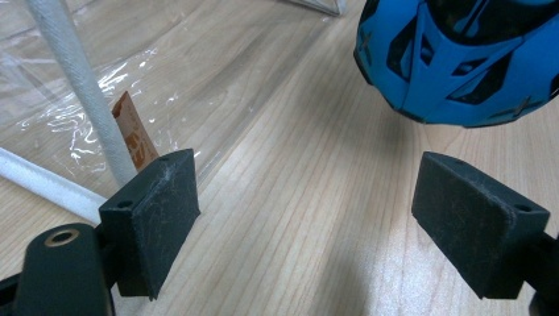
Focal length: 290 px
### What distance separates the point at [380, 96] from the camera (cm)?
roughly 18.8 centimeters

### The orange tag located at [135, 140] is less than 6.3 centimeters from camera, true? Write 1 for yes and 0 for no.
0

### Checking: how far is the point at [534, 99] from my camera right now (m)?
roughly 0.091 meters

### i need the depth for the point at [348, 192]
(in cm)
roughly 14.0 centimeters

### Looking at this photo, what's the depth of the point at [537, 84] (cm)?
roughly 8.8 centimeters

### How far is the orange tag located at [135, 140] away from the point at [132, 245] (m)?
roughly 0.047 meters

